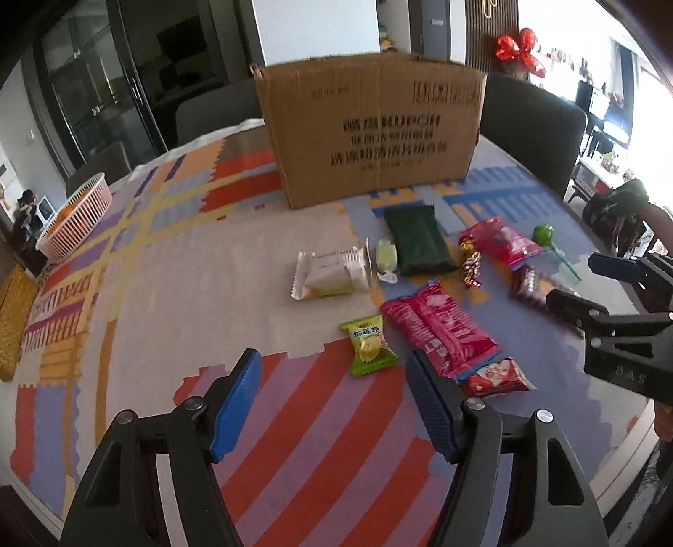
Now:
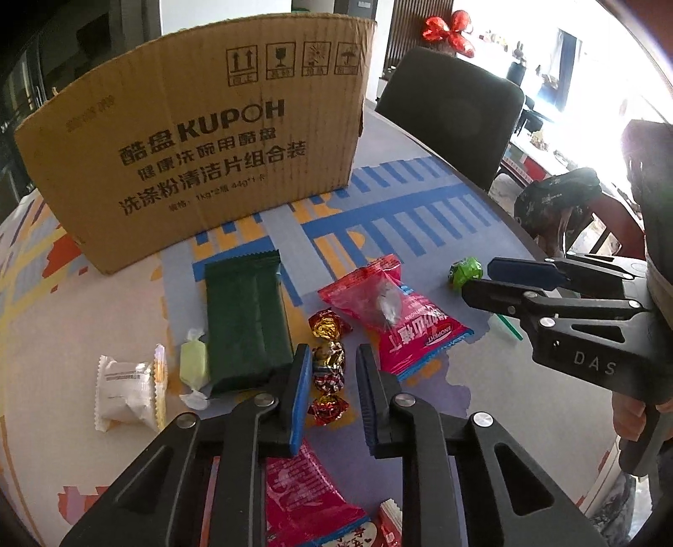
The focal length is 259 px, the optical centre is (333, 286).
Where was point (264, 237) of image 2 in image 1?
[418, 200]
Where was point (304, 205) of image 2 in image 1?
[441, 186]
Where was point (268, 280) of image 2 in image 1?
[431, 218]
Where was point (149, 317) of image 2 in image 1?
[340, 234]
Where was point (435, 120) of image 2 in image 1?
[517, 139]
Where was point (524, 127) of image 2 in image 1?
[596, 150]
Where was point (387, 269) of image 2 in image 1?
[499, 221]
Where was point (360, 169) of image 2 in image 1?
[472, 169]
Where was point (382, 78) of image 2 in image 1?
hidden
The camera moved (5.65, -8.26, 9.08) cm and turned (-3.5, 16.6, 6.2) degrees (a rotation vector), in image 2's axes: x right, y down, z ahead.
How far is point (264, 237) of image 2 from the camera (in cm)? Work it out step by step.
Same point in image 1: (418, 200)
Lens distortion: too large to triangulate
Depth ~ 18.5 cm
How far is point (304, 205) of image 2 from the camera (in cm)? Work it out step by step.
Same point in image 1: (441, 186)
Lens distortion: too large to triangulate
Depth ~ 20.7 cm
